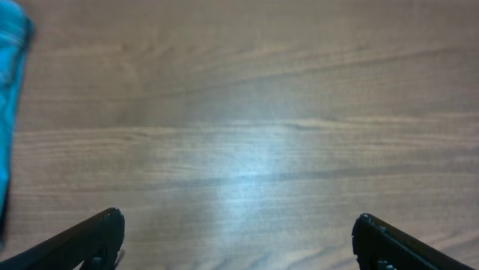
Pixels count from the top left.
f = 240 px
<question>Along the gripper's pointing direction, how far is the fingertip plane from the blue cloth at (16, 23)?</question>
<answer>~0.242 metres.</answer>
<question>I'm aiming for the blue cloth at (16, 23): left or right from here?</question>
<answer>Left.</answer>
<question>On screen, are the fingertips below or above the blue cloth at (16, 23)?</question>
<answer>Below.</answer>
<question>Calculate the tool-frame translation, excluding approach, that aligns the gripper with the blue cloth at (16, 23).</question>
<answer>0.265 metres to the left, then 0.065 metres up.</answer>
